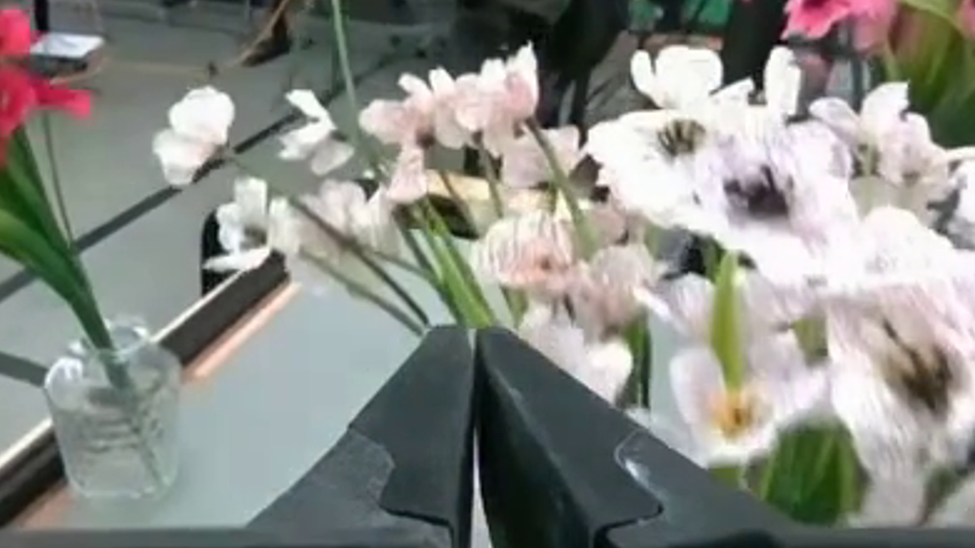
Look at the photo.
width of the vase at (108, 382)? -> 67 millimetres
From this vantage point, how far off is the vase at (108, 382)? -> 430 millimetres
